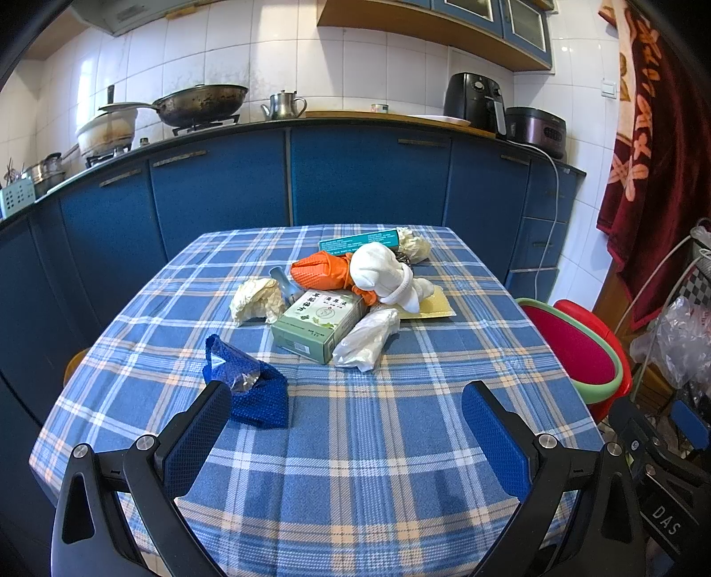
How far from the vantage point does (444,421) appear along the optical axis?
0.618 feet

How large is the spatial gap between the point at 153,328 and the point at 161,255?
508mm

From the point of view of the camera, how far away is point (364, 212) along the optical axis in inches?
29.14

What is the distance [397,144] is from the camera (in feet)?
2.131

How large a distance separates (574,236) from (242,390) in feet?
4.712

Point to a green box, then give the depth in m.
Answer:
[318, 322], 0.247 m

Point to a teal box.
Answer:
(358, 242)

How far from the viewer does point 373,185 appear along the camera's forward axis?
702 millimetres

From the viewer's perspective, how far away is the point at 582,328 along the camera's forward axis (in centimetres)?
39.2

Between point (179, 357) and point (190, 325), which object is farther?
point (190, 325)

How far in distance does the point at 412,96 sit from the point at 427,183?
65.4 centimetres

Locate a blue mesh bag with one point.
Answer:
[249,386]

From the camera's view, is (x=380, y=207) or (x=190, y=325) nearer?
(x=190, y=325)

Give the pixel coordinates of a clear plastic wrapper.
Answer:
(367, 340)

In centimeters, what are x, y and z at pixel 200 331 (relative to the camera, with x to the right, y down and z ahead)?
(-16.4, 3.2, 27.0)

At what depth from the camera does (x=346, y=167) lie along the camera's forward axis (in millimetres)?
659

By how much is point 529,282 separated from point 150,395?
53.17 inches

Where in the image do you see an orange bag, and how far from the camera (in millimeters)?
[322, 275], 276 millimeters

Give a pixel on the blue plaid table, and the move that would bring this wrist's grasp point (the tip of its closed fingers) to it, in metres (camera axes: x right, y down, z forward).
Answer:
(356, 444), offset (0.005, 0.064, 0.044)

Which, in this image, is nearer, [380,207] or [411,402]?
[411,402]

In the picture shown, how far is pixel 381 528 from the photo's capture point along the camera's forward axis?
4.81 inches

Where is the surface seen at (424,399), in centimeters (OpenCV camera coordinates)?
(6.1, 7.8, 20.7)

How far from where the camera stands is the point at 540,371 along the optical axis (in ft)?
0.733
